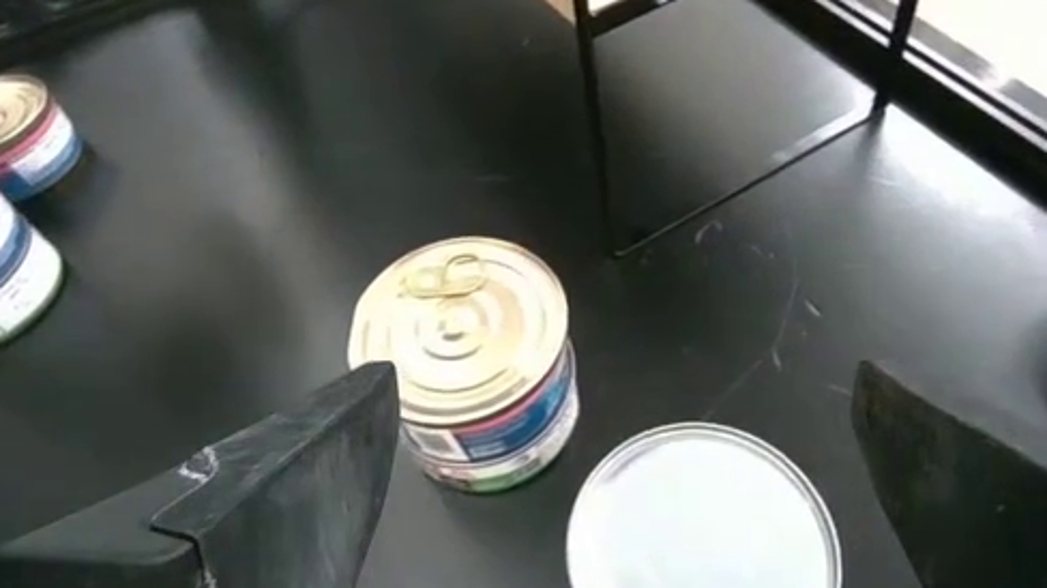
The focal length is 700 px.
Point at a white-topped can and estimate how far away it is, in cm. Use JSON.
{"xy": [704, 539], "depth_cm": 22.4}
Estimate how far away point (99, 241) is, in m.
0.424
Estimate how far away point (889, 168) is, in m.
0.397
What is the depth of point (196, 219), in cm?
42.8
